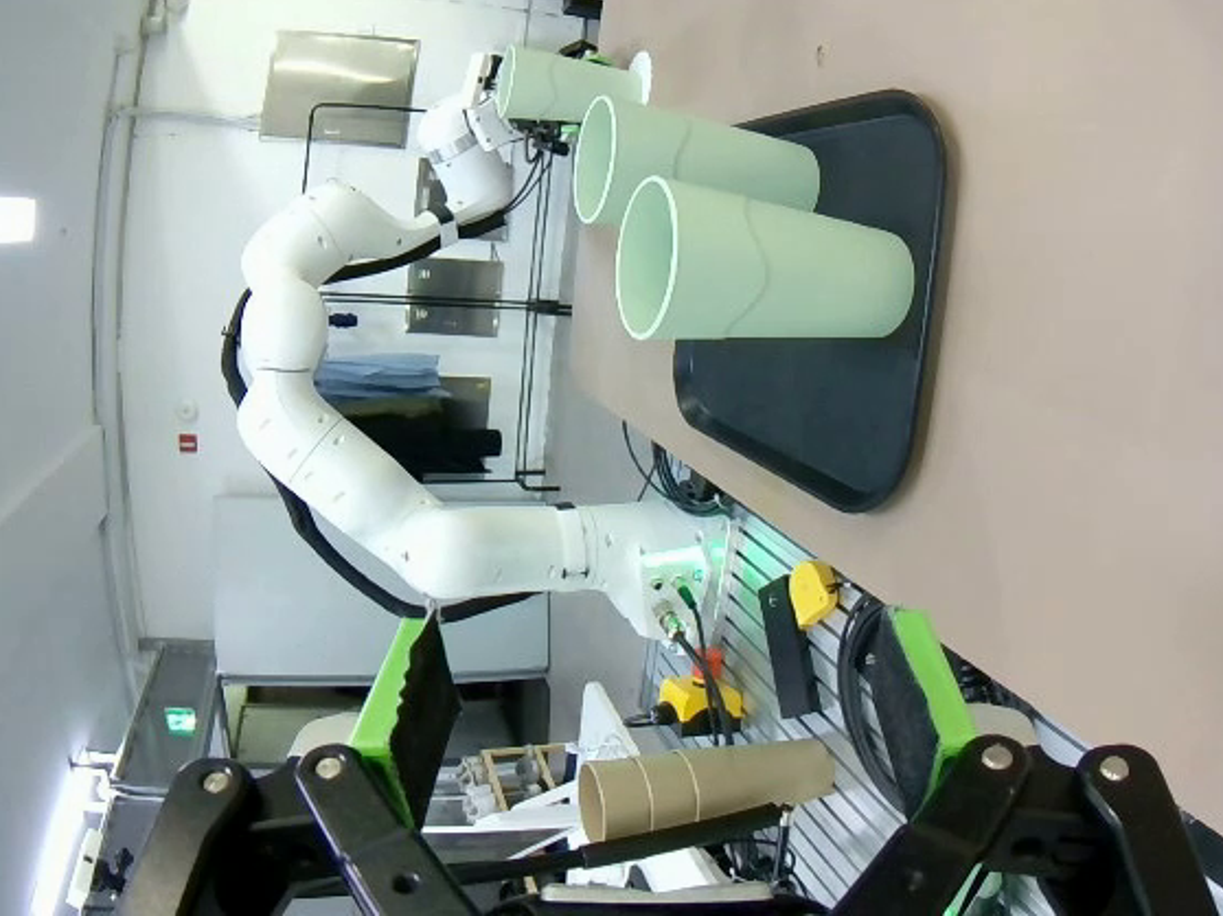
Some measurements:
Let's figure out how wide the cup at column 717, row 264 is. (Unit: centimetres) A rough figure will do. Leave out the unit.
7
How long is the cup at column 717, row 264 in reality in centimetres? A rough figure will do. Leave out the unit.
17
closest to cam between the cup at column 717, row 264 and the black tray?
cup
